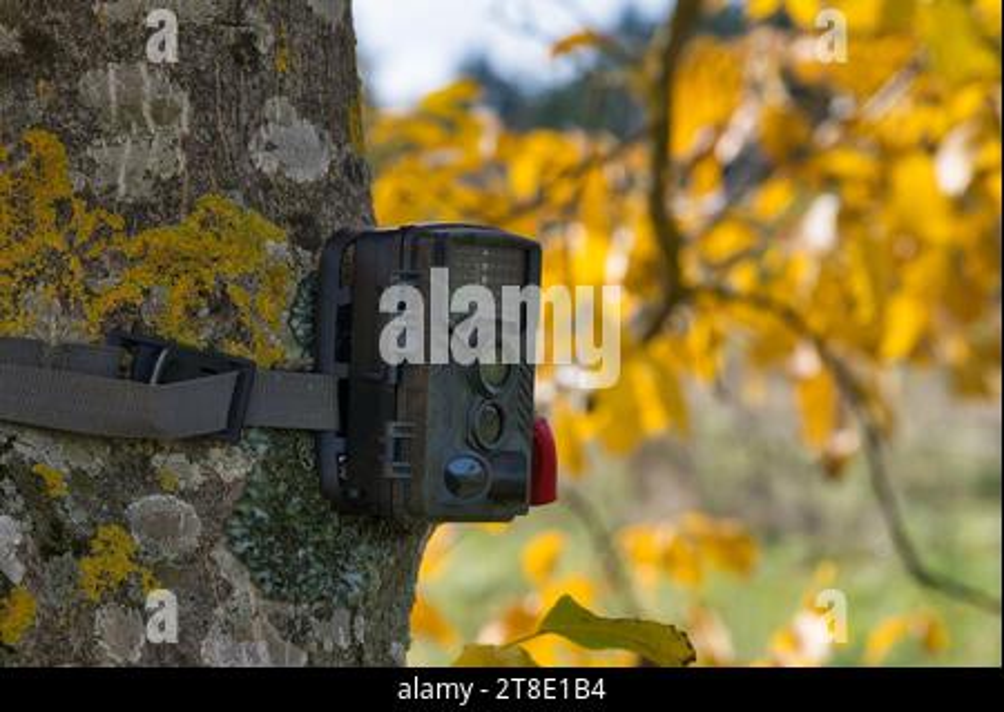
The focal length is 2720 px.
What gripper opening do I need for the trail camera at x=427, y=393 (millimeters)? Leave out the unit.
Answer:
83
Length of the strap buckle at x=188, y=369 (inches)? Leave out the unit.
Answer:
2.6
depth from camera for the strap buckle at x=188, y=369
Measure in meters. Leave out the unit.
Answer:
1.145
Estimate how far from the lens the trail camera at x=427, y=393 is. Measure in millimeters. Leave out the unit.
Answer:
1161
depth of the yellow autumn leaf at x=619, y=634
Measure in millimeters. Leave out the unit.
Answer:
1264
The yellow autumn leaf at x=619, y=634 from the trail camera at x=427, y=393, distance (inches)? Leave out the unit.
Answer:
6.9
